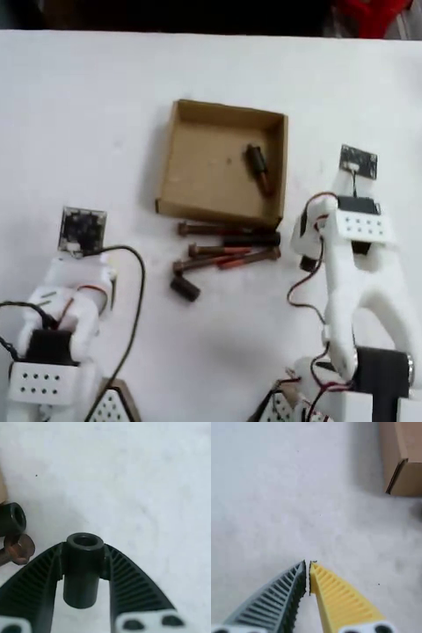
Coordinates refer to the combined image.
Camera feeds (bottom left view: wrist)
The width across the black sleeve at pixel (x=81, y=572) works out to 2 cm.
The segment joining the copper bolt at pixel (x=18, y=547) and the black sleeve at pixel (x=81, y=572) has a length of 4 cm.
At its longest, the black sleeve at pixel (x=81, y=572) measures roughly 4 cm.
